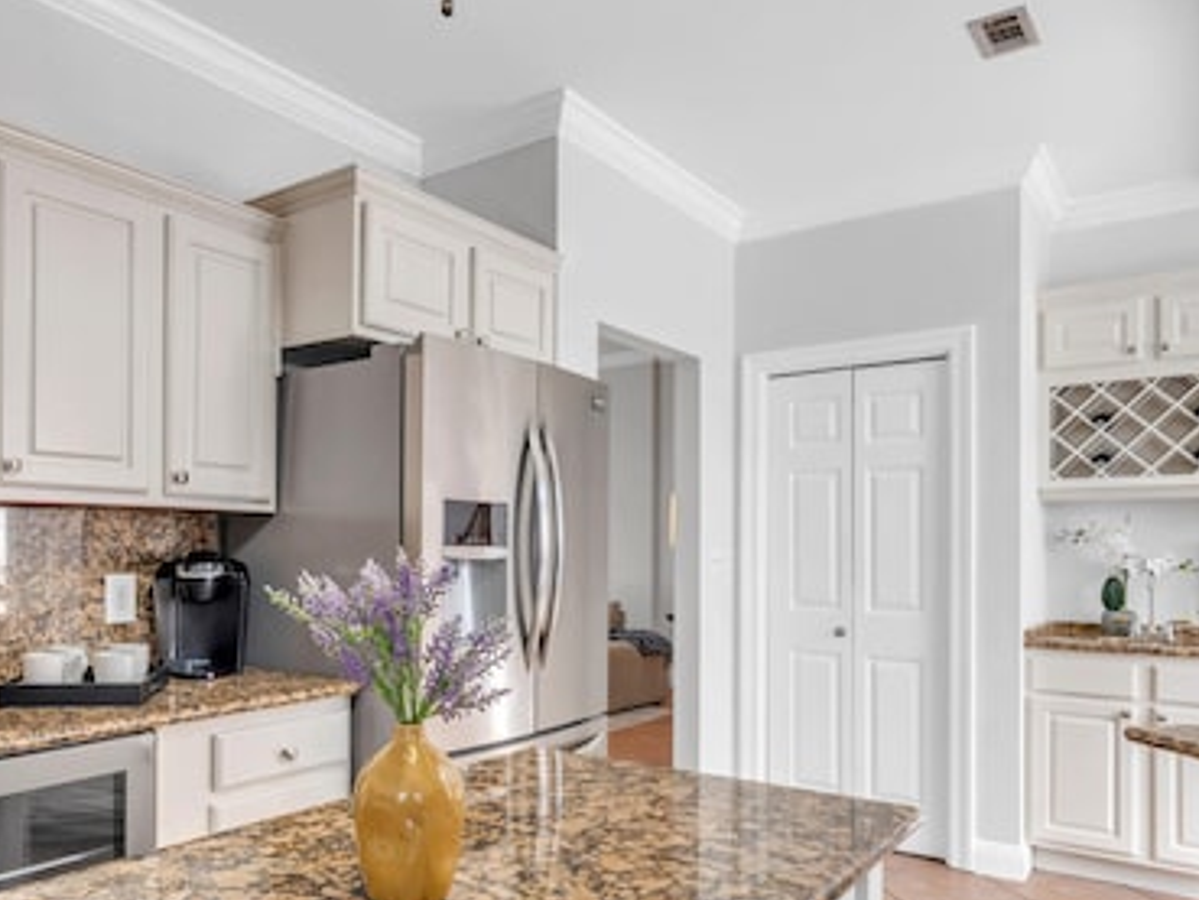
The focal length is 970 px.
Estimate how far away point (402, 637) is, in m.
0.988
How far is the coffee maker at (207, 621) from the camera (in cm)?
275.8
